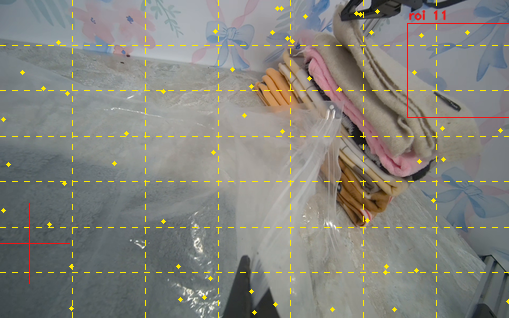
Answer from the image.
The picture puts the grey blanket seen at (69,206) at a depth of 21.6 centimetres.
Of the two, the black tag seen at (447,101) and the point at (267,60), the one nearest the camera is the black tag seen at (447,101).
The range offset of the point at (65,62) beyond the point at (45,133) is 8.1 centimetres.
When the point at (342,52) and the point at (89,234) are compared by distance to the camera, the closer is the point at (89,234).
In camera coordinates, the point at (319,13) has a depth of 56.0 centimetres.
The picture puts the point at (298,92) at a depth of 46.3 centimetres.
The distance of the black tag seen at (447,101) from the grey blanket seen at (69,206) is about 60.0 centimetres.
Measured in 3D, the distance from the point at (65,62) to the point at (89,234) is 32.5 centimetres.
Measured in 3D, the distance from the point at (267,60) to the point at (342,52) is 29.5 centimetres.
